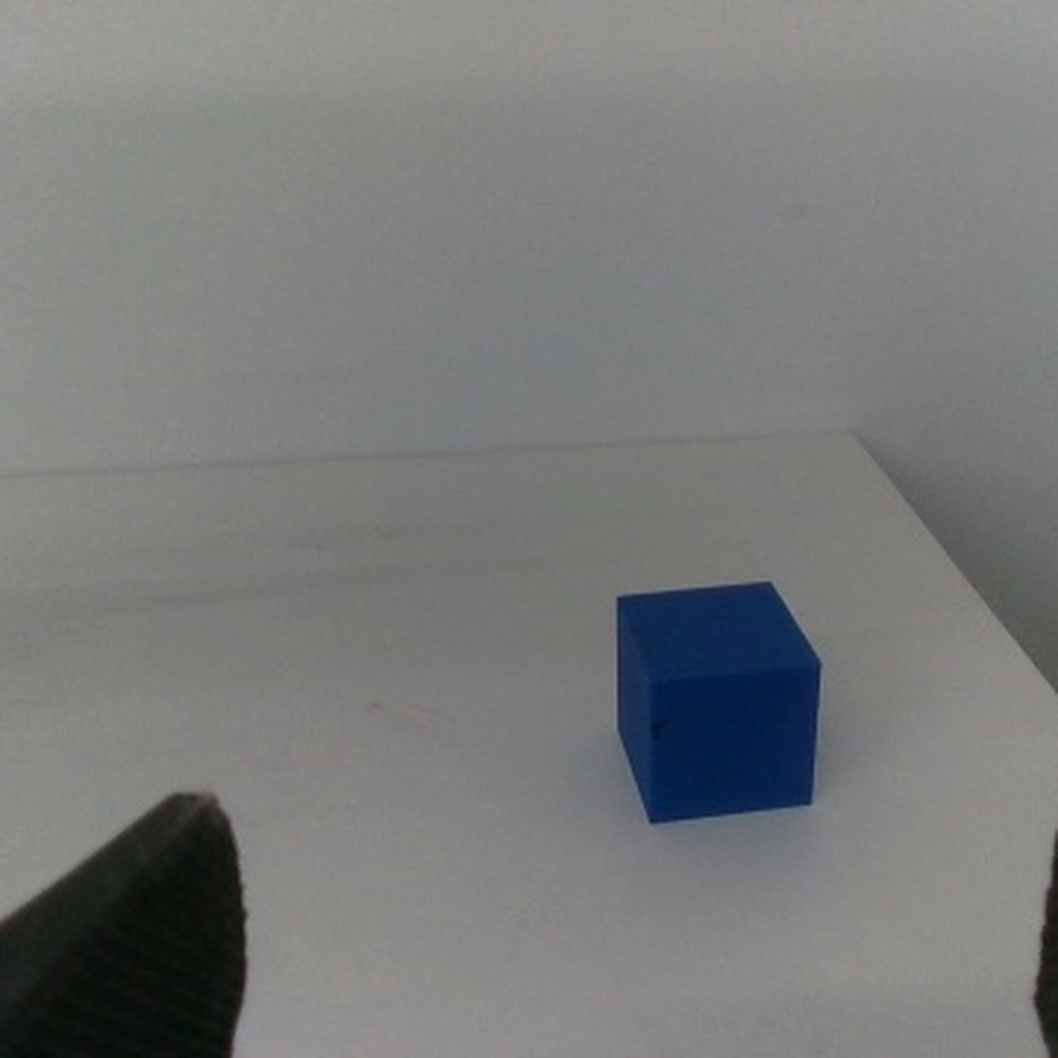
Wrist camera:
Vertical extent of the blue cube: 5.4 centimetres.
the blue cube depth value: 38.0 centimetres.
